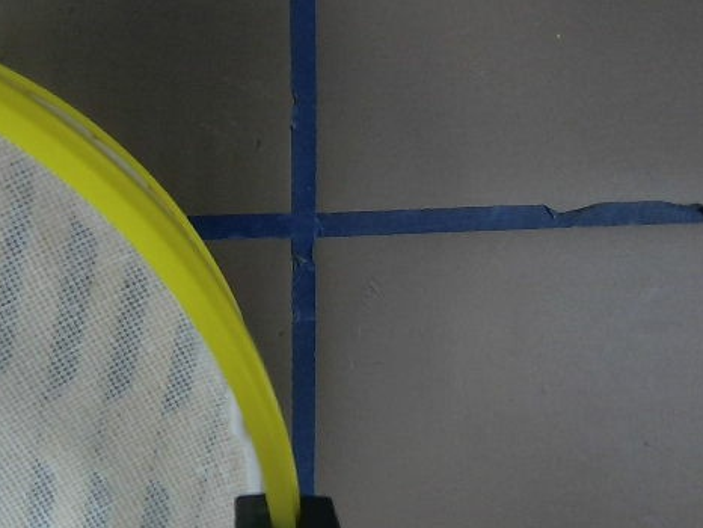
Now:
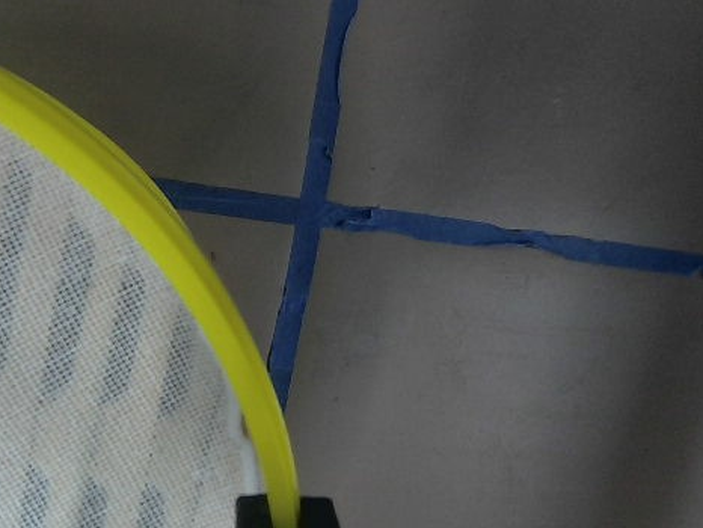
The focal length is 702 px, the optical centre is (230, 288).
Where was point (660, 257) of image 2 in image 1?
hidden
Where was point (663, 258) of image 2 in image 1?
hidden
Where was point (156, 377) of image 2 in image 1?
moved
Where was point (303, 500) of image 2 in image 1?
on the gripper
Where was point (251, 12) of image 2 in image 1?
out of view
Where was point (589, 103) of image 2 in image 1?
out of view
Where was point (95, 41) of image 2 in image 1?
out of view
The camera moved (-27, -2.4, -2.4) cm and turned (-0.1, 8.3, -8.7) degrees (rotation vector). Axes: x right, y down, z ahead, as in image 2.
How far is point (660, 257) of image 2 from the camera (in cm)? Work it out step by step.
In image 1: hidden, so can't triangulate
Depth by eye ≈ 29.0 cm
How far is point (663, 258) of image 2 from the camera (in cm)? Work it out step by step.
In image 1: hidden, so can't triangulate
Depth by eye ≈ 29.0 cm
